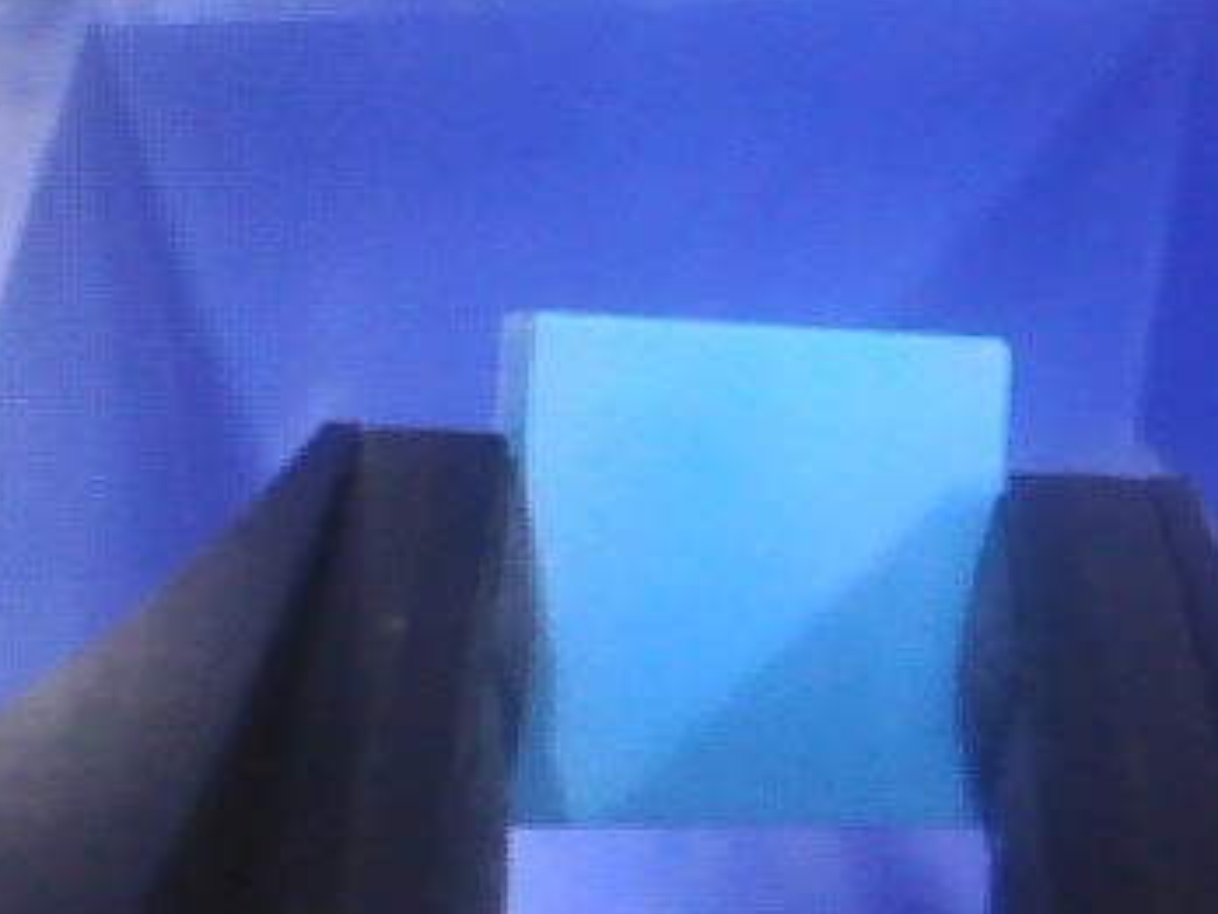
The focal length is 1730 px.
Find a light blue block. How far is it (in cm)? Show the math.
Location: (761, 502)
Edge pixels: (756, 327), (756, 821)
Apparent size = 821 - 327 = 494 px
Actual size ≈ 3.3 cm
Depth = focal length * actual size / apparent size = 1730 * 3.3 / 494 = 11.6 cm
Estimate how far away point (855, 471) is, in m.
0.12
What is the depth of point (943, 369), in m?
0.12
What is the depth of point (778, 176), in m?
0.51
